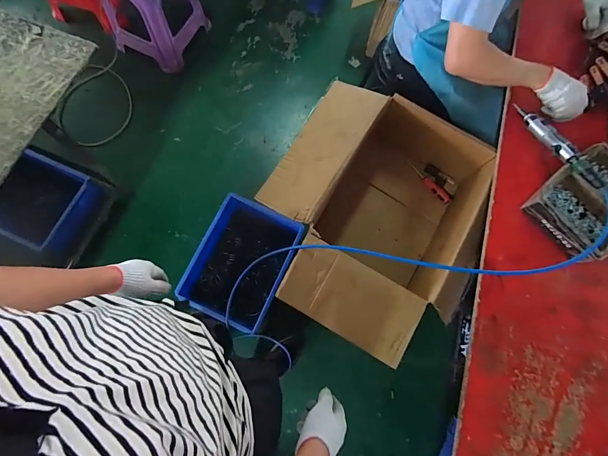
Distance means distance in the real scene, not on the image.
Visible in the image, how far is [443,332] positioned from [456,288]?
482 millimetres

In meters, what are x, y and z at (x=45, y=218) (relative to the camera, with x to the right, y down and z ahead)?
(-1.154, -0.046, 1.473)

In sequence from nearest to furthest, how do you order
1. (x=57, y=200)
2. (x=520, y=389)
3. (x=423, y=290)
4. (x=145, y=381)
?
1. (x=145, y=381)
2. (x=520, y=389)
3. (x=423, y=290)
4. (x=57, y=200)

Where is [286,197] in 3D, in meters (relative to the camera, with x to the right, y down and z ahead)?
(-0.049, -0.084, 0.908)

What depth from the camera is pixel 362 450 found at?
140.2cm

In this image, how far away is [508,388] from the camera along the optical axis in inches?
29.51

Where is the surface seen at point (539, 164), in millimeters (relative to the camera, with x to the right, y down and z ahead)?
(582, -161, 873)

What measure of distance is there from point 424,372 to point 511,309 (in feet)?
2.159

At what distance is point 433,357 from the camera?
4.436 ft

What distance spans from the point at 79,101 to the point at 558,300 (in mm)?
1951

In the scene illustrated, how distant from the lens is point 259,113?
5.437 ft

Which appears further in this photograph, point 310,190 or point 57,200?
point 57,200

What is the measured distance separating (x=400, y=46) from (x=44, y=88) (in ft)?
3.195

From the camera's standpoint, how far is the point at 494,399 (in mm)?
744

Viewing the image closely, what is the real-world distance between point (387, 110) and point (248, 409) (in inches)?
34.63

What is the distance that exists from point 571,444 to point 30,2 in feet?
8.934

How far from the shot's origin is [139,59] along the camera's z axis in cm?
164.9

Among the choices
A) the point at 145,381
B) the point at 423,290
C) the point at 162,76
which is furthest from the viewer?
the point at 162,76

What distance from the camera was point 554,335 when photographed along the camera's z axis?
779 mm

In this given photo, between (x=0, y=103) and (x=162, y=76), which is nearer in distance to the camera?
(x=0, y=103)

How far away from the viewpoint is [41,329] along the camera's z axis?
0.926 ft

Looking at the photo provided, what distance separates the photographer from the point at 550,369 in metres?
0.759

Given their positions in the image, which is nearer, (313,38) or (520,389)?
(520,389)
